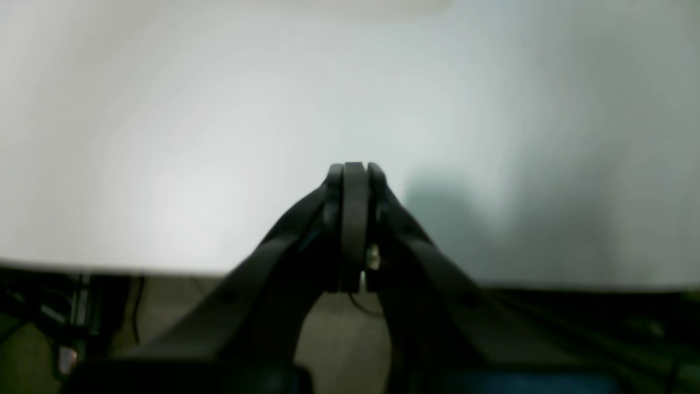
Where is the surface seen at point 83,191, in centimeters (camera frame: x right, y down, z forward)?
(-16.7, -0.5, 18.0)

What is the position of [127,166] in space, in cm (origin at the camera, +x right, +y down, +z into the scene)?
(-14.1, -2.1, 18.2)

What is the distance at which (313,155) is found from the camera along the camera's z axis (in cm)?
18.5

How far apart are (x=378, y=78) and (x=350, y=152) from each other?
0.05 m

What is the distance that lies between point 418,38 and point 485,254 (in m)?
0.14

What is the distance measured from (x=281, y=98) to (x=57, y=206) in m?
0.15

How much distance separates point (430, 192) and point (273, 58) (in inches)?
5.13

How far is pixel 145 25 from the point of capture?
0.19m

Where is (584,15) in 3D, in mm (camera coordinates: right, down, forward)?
(153, -124, 196)

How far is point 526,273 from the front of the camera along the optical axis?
0.612 ft

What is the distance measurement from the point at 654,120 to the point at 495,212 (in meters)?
0.13

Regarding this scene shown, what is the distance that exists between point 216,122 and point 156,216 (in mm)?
68

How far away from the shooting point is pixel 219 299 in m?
0.06

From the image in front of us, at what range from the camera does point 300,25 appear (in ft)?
0.62

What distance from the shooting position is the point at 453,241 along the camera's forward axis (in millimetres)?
185

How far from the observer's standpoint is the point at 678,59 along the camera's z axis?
19.6cm

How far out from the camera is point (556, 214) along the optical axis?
0.620 feet

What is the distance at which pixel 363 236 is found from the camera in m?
0.10
